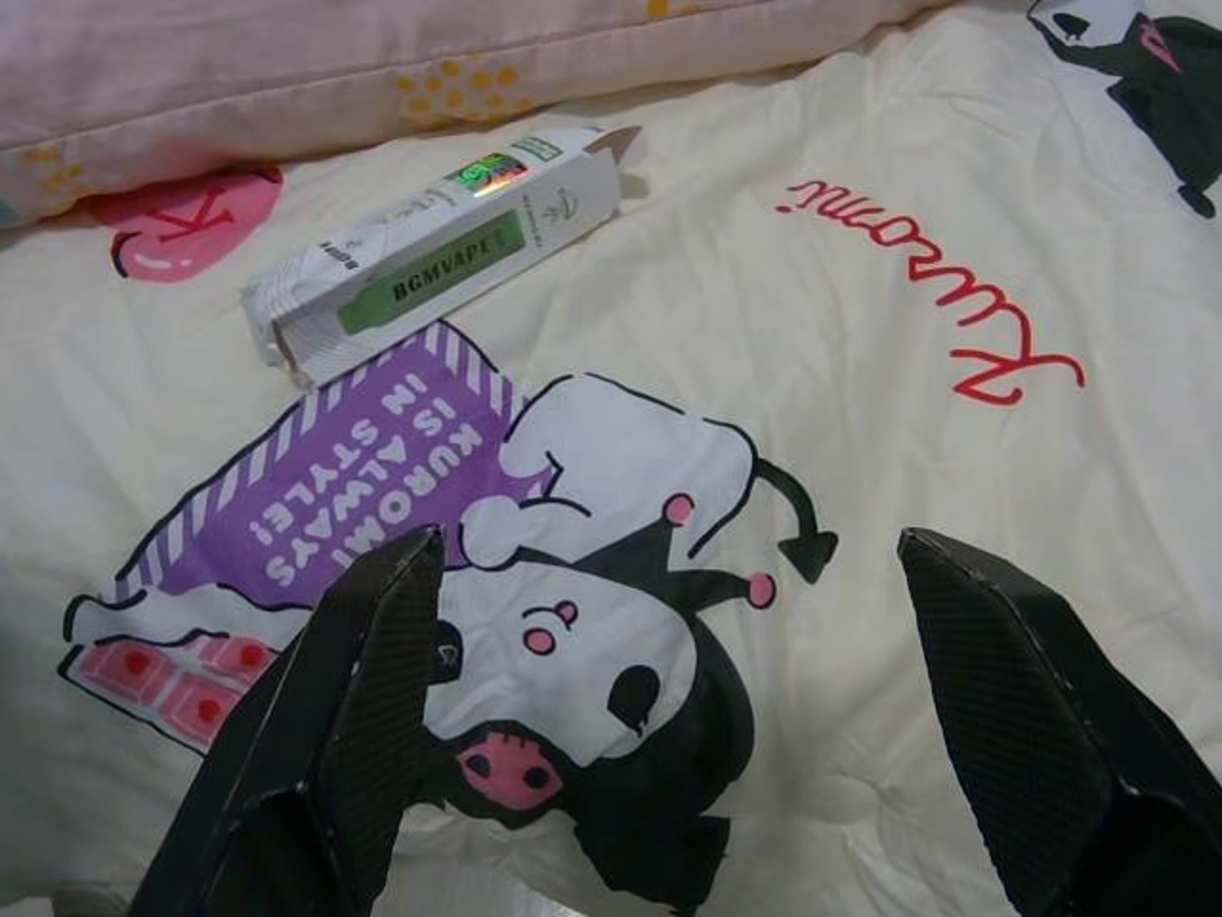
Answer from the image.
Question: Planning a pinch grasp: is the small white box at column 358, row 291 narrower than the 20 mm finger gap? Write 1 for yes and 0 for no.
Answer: 0

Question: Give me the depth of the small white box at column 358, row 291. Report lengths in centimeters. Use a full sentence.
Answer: The distance from the camera to the small white box at column 358, row 291 is 26.9 cm.

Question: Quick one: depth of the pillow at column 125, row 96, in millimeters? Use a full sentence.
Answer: In this image, the depth of the pillow at column 125, row 96 is roughly 270 mm.

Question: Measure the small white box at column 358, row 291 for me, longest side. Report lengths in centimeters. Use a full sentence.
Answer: The overall length of the small white box at column 358, row 291 works out to 16.0 cm.

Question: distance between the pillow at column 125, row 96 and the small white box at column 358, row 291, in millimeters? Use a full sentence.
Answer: Going straight from the pillow at column 125, row 96 to the small white box at column 358, row 291 covers 105 mm.

